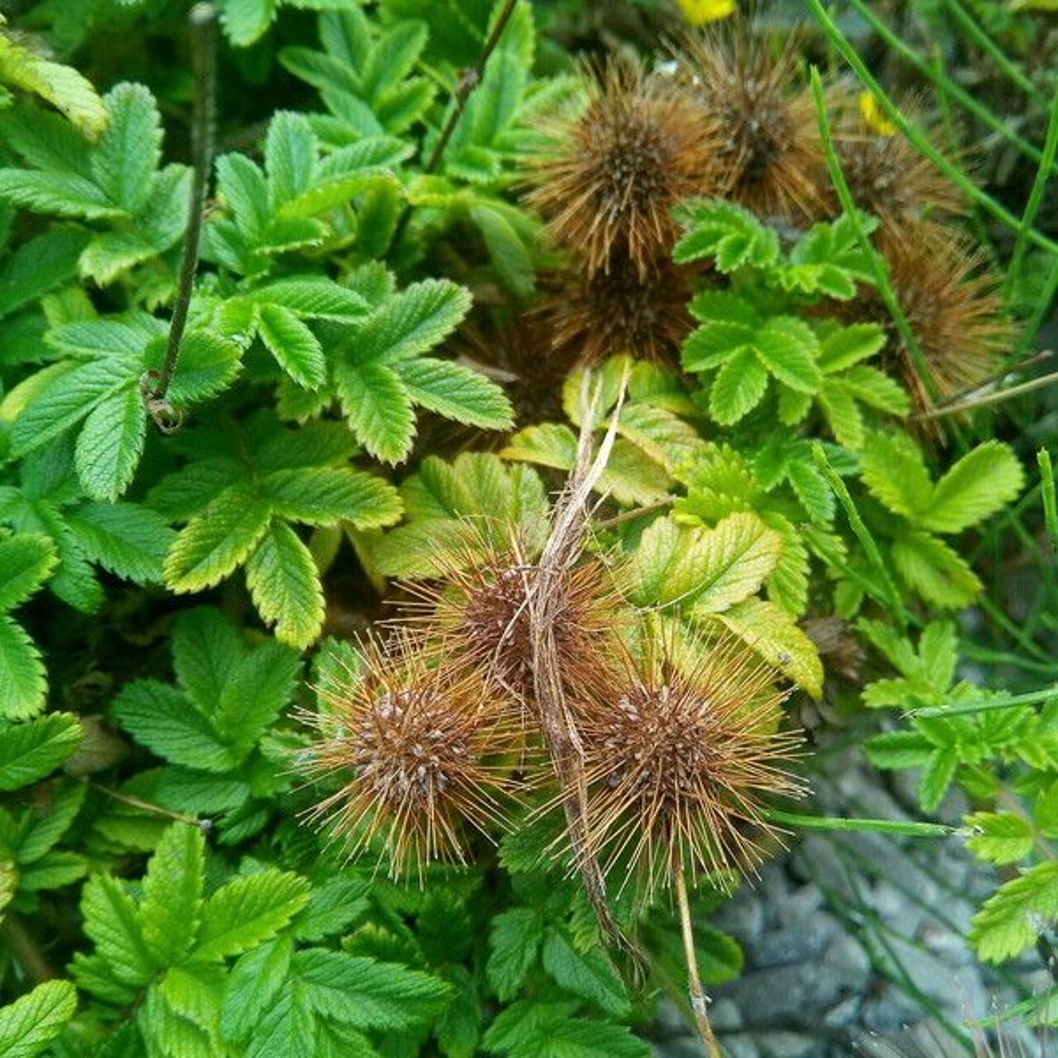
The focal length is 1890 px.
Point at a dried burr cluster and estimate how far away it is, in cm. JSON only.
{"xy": [538, 748], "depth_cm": 20.2}
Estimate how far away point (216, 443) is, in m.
0.23
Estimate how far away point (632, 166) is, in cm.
23.6
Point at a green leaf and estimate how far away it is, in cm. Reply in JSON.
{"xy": [369, 991], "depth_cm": 20.0}
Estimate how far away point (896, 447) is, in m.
0.24
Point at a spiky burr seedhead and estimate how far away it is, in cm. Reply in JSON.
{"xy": [683, 757], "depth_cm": 19.5}
